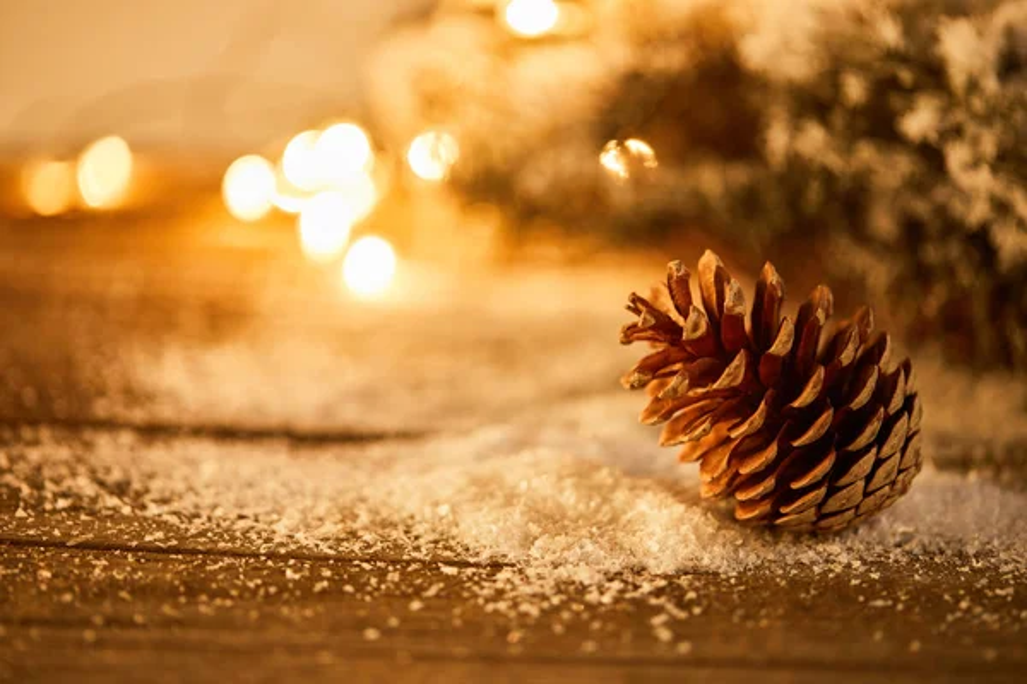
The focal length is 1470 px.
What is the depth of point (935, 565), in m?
0.284
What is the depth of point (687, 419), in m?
0.291
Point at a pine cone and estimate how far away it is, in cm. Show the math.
Pixel: (776, 399)
Endpoints: (632, 300), (906, 488)
Size in pixels = sqrt((906 - 632)^2 + (488 - 300)^2) = 332 px
Real size: about 6.5 cm
Depth = focal length * real size / size in pixels = 1470 * 6.5 / 332 = 28.8 cm
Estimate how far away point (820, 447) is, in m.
0.285
